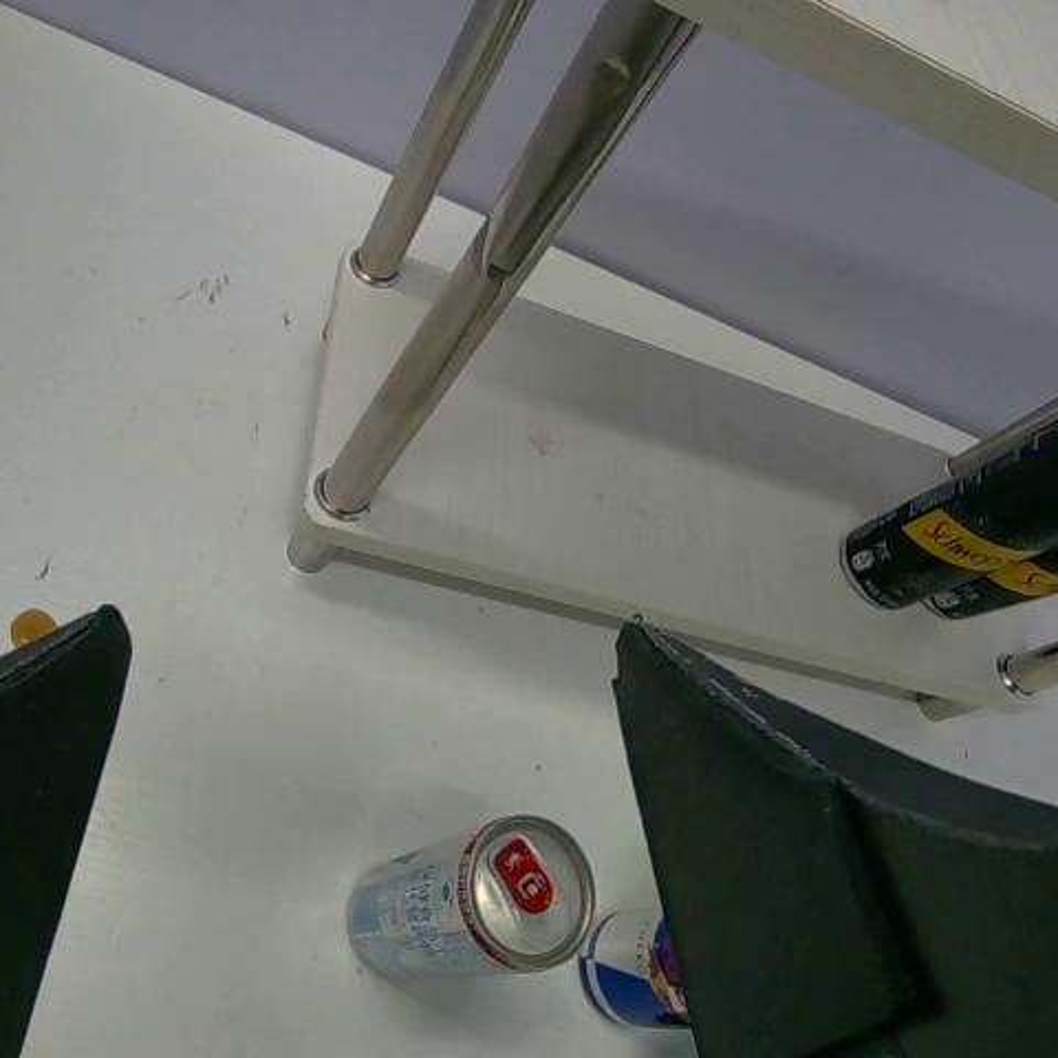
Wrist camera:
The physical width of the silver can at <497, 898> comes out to 2.1 inches.
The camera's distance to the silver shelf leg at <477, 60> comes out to 15.1 inches.
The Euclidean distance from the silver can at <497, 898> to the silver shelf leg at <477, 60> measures 13.7 inches.
